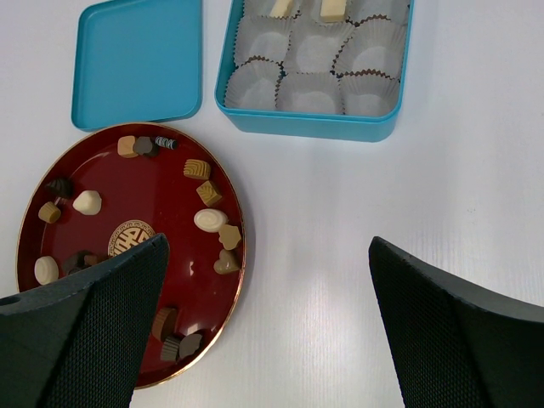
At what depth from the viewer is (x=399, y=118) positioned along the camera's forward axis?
35.0 centimetres

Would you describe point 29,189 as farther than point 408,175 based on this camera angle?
Yes

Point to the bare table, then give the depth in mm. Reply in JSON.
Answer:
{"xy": [340, 221], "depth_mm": 349}

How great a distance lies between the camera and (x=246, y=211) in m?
0.375

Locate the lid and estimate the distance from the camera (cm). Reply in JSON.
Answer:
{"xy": [140, 59], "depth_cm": 44.1}

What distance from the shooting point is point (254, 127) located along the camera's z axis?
0.366 meters

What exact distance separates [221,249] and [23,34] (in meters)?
0.464

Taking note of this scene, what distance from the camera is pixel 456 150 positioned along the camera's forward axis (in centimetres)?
33.2

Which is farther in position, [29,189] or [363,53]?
[29,189]

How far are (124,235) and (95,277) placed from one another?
0.338 m

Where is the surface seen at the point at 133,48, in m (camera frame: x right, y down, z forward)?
(-0.190, -0.211, 0.447)

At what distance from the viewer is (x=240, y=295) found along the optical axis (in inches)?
14.26

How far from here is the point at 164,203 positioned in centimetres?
39.7

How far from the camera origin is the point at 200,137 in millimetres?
403

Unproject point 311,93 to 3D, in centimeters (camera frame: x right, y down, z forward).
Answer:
(4.3, -12.4, 37.3)

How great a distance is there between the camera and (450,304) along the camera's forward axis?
0.082 meters

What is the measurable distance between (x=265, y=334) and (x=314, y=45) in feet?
1.063

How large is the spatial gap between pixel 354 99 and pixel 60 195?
0.382 meters

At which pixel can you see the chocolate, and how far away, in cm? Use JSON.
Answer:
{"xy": [209, 193], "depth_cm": 36.9}

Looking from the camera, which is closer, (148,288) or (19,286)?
(148,288)
